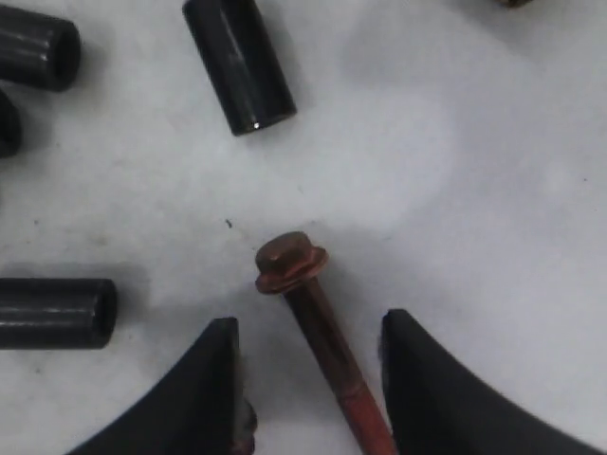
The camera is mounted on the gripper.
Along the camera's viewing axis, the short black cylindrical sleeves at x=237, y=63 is one hundred nine millimetres out.
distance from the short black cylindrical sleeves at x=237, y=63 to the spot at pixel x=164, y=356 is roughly eighty-two millimetres
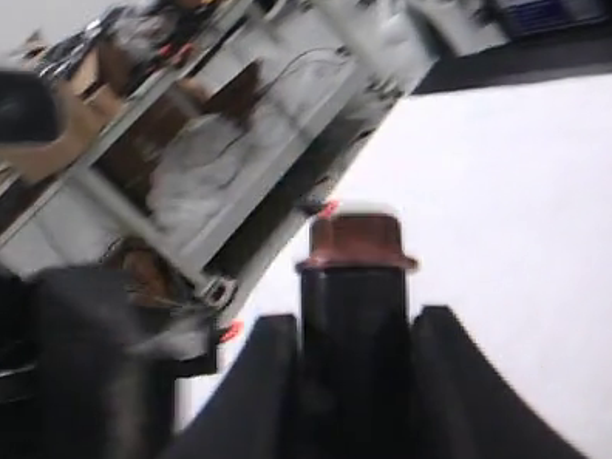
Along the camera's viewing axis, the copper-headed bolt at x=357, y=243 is one hundred sixteen millimetres out.
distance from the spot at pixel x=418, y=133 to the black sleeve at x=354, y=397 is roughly six hundred eighty-one millimetres
